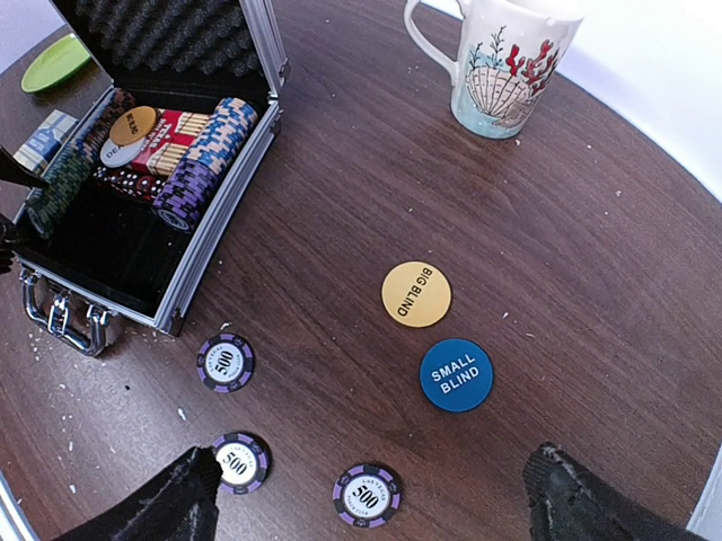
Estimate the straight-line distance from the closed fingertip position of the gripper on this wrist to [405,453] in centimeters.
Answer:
14.2

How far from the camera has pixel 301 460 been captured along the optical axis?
21.4 centimetres

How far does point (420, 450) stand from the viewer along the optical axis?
0.22 m

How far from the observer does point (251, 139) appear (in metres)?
0.28

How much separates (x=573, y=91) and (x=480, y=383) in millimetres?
361

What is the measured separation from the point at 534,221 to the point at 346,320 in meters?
0.17

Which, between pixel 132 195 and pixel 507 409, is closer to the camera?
pixel 507 409

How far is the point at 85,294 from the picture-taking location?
0.22 meters

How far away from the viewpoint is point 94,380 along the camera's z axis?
22.5 cm

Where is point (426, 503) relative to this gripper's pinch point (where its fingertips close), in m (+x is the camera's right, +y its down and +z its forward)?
(0.036, 0.091, 0.112)

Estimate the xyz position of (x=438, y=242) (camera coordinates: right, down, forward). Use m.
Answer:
(0.053, -0.019, 0.280)

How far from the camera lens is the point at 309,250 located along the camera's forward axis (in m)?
0.27

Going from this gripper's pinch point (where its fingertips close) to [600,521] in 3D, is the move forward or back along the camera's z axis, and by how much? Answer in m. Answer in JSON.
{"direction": "back", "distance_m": 0.038}

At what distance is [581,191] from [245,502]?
36.6 cm

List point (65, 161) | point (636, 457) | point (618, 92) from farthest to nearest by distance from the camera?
1. point (618, 92)
2. point (65, 161)
3. point (636, 457)

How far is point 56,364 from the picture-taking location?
227 mm

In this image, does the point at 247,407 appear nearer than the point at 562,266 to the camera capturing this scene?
Yes

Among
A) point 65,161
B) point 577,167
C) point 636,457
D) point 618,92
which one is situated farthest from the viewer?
point 618,92

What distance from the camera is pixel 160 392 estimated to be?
0.742ft

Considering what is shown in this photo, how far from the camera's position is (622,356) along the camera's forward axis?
245 millimetres

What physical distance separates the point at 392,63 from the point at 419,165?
0.486ft

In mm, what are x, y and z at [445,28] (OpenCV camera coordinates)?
(99, -303, 412)

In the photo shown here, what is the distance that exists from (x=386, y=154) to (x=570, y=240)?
0.560 ft

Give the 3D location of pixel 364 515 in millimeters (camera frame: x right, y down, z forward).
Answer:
(-1, 147, 195)

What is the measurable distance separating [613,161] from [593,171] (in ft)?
0.12

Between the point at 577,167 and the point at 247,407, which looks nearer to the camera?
the point at 247,407

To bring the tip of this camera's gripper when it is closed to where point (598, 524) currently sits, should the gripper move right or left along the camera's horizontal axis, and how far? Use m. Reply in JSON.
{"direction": "right", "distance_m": 0.045}
